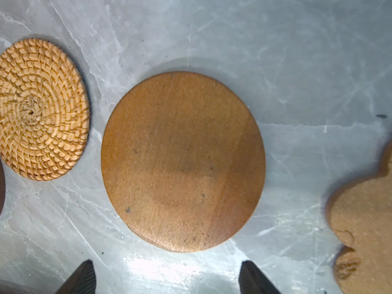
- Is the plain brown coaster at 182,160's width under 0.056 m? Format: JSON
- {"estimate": false}
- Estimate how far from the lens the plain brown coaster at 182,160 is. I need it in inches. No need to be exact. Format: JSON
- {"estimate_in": 5}
